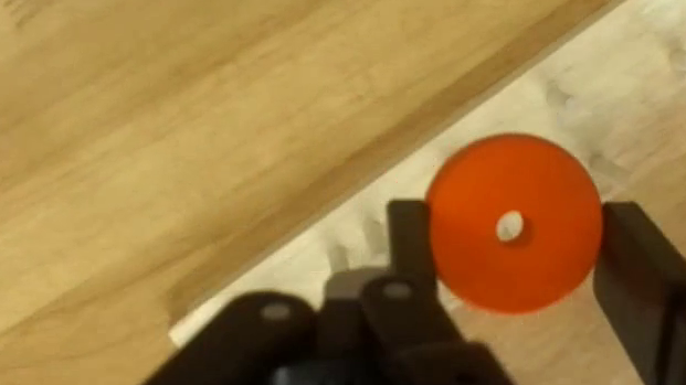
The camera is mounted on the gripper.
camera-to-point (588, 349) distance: 11.8 in.
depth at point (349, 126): 10.6 in.
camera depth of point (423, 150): 10.3 in.
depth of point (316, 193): 10.8 in.
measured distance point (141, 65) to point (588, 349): 7.4 in.
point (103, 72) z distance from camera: 10.1 in.
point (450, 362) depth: 4.0 in.
